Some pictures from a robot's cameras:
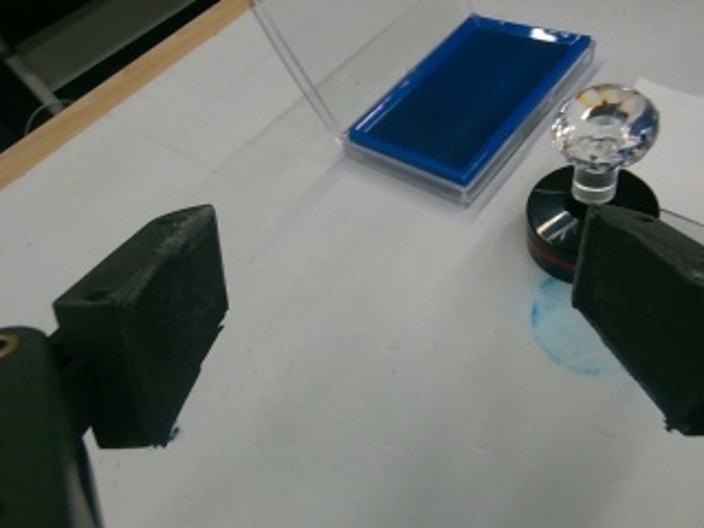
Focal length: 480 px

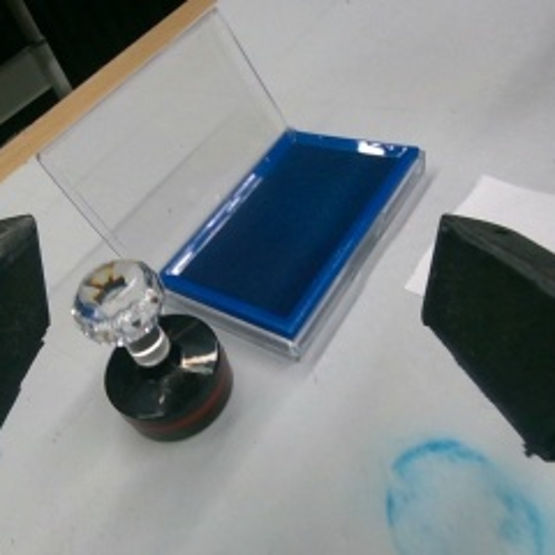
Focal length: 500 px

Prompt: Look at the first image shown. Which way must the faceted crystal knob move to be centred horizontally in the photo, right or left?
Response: left

